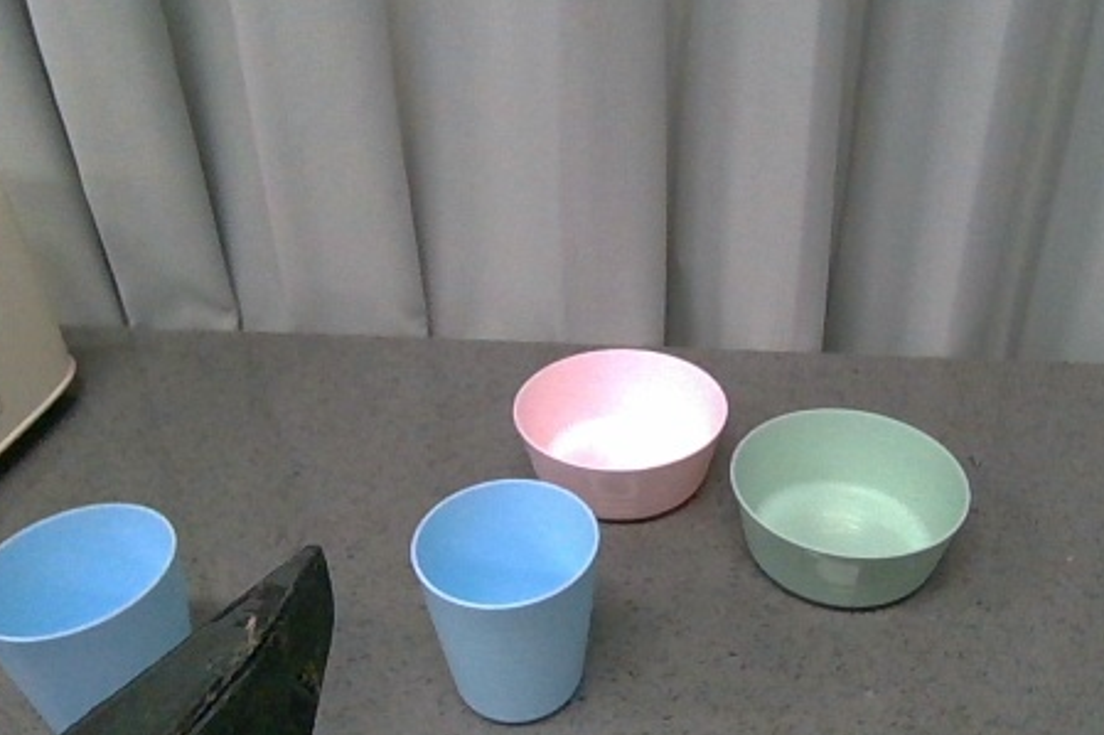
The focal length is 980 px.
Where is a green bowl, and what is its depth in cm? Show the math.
Location: (854, 500)
Opposite edges: (741, 507), (967, 507)
Apparent size = 967 - 741 = 226 px
Physical size: about 11.6 cm
Depth = focal length * physical size / apparent size = 980 * 11.6 / 226 = 50.3 cm
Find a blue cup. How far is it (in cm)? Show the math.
Location: (502, 551)
Opposite edges: (505, 480), (505, 721)
Apparent size = 721 - 480 = 241 px
Physical size: about 10.2 cm
Depth = focal length * physical size / apparent size = 980 * 10.2 / 241 = 41.5 cm
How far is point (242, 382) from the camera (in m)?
0.663
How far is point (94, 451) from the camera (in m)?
0.599
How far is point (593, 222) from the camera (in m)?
0.653
